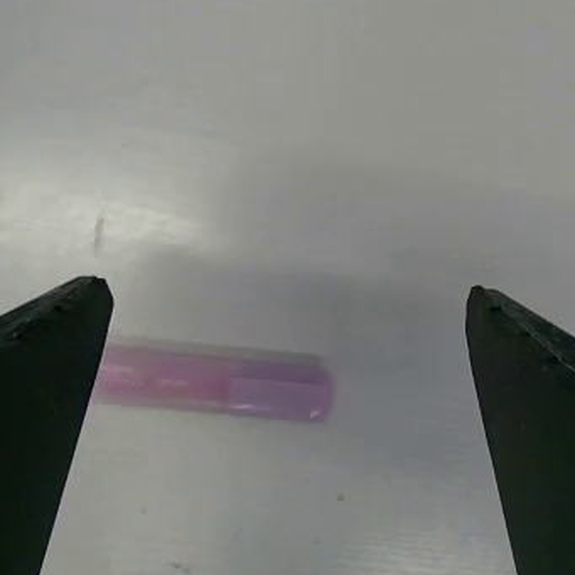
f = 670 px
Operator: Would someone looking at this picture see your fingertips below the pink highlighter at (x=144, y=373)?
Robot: no
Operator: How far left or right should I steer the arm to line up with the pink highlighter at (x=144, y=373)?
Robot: 0.07 m to the left
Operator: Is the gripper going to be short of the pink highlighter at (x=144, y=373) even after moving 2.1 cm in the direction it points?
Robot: yes
